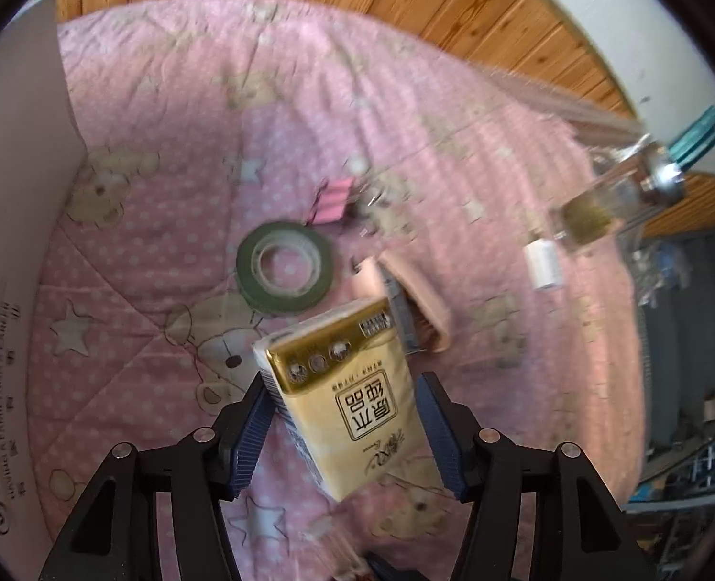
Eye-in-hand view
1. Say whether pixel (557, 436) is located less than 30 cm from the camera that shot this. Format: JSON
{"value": true}
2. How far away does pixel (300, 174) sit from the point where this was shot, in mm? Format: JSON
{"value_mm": 165}
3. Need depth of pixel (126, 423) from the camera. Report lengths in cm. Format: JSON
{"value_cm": 8.9}
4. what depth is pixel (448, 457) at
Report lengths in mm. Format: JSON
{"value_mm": 73}
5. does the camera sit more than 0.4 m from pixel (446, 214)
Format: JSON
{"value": false}
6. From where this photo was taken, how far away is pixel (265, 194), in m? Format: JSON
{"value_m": 0.151}
